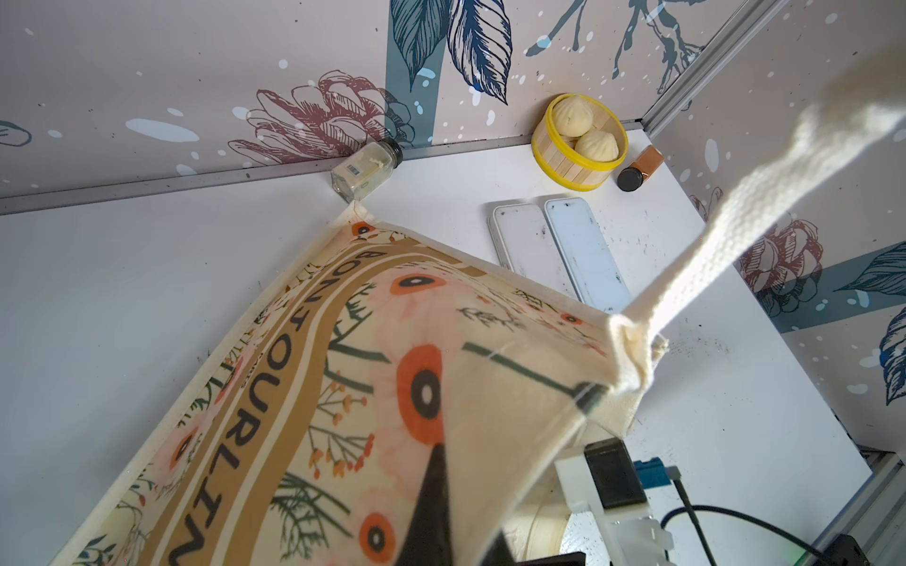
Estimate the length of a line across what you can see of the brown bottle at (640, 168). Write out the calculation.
True span ≈ 11.0 cm
Edges: (620, 189), (658, 151)
Span in the image = √((658 - 620)² + (189 - 151)²) = 54 px
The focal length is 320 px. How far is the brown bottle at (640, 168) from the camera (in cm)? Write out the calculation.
Depth = focal length × true span / span in the image = 320 × 11.0 / 54 = 65.2 cm
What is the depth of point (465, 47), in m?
0.455
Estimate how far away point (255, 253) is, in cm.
40.6
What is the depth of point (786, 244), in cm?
61.2
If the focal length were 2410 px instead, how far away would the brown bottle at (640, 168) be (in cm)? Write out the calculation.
Depth = focal length × true span / span in the image = 2410 × 11.0 / 54 = 490.9 cm
